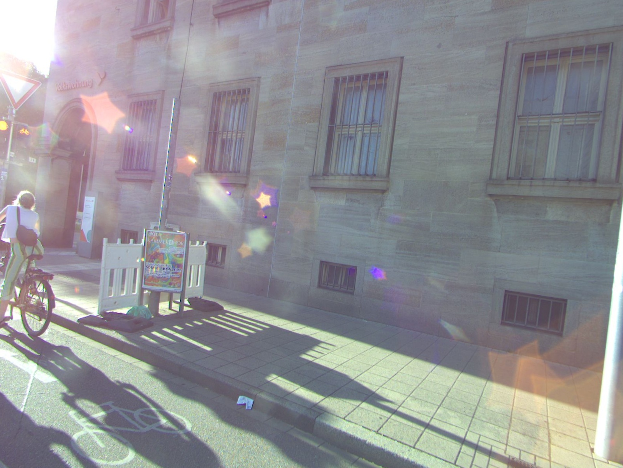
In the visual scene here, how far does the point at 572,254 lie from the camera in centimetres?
572

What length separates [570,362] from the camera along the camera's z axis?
5.58 meters

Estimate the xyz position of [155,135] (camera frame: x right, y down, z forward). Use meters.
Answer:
(-4.31, -2.60, 10.57)

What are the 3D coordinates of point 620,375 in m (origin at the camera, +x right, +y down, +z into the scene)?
(4.21, 1.85, 5.28)

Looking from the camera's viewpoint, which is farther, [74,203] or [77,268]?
[74,203]

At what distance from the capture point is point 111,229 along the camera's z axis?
11352 mm

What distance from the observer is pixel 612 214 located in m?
5.53

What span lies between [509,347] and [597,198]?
2.43 meters

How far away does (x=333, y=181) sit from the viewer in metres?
7.61

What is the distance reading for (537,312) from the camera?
5990 mm

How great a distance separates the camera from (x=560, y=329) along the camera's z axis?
5811mm

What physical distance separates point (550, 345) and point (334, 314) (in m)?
3.54

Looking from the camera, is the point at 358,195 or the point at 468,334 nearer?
the point at 468,334

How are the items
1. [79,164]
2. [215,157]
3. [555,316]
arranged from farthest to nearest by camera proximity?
[79,164], [215,157], [555,316]

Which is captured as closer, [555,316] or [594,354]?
[594,354]

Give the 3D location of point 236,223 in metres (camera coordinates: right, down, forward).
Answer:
(-1.76, -0.23, 8.92)

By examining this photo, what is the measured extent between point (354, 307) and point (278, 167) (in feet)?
11.0

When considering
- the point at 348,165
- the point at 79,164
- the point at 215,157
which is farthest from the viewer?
the point at 79,164

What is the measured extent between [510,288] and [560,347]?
1.02m

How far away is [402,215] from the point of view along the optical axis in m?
7.02

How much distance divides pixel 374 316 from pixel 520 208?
117 inches

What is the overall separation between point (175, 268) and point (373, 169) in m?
3.95

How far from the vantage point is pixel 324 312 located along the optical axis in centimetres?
748
